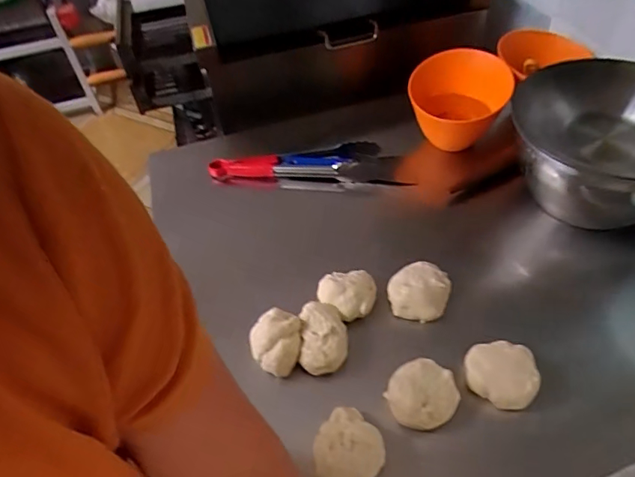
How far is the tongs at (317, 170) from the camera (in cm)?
86.1
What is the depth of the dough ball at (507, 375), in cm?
55.3
